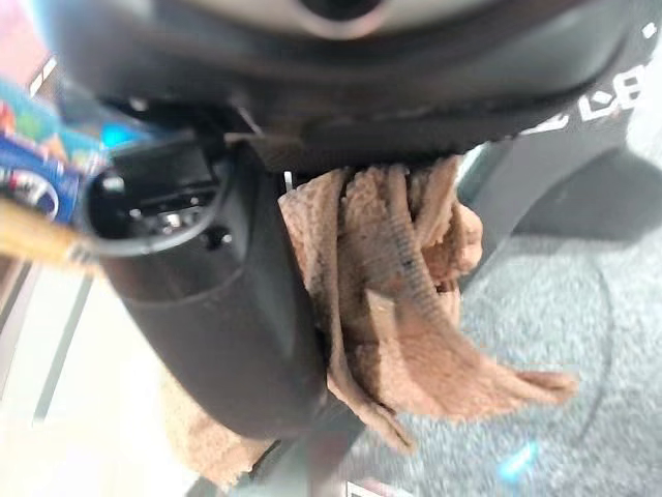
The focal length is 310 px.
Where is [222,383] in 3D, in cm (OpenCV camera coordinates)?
(-2.4, 2.9, 7.3)

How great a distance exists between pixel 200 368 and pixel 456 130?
0.075 metres

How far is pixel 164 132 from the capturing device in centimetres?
5.3

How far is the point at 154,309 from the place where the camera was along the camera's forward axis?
0.200 ft

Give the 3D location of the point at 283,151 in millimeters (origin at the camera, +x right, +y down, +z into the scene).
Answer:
(-10, -24, 70)

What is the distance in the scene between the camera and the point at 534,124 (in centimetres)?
6.4

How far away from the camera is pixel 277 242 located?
6.7cm

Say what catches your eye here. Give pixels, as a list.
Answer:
- cloth [403,280]

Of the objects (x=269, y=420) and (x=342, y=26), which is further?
(x=269, y=420)

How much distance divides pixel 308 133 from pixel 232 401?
0.208 ft

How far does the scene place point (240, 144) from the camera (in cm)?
6.1

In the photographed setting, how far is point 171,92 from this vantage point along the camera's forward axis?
0.165ft

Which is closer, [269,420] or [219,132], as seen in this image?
[219,132]

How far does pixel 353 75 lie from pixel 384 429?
8.1cm

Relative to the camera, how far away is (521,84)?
0.053 m

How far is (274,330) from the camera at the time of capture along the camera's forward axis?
0.069 m

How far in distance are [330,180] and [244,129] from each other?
0.021 meters
